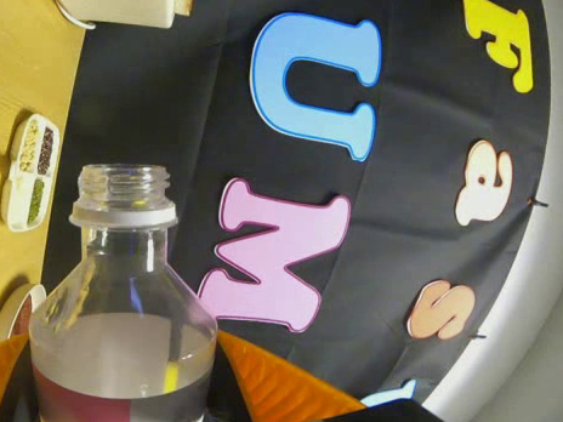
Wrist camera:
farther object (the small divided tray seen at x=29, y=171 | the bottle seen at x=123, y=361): small divided tray
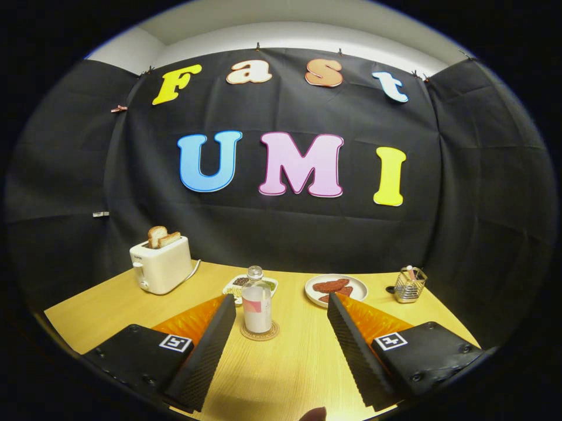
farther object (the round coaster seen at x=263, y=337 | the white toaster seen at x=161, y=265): white toaster
